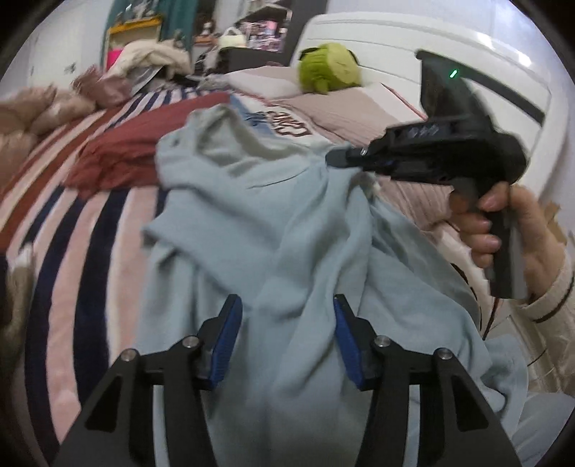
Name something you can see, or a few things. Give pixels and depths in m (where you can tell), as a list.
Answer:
- folded dark-red cloth (122, 151): 0.220 m
- striped pink-and-navy bedspread (90, 230)
- rumpled pale-blue knit garment (273, 230): 0.168 m
- green plush toy (329, 70): 0.568 m

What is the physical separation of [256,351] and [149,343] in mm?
62

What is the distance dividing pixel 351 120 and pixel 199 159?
1.248 ft

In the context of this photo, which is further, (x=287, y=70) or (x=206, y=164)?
(x=287, y=70)

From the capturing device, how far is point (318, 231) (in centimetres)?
15.3

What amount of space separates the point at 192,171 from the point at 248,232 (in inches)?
3.81

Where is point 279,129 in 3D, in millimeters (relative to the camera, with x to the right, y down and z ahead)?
(-18, -275, 484)

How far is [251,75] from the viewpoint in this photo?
84.8cm

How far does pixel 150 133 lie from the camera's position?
0.790ft

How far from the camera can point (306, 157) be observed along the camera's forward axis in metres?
0.359

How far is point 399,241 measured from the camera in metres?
0.220

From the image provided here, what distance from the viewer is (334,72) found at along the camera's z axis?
1.884 feet

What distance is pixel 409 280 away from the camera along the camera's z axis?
0.570 ft

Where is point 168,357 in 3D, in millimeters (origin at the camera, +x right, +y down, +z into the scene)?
(-44, 43, 65)

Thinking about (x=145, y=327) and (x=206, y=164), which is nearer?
(x=145, y=327)

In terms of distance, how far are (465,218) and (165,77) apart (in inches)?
77.58

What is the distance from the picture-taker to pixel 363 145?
0.384 m

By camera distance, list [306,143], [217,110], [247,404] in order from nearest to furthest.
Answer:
[247,404], [217,110], [306,143]
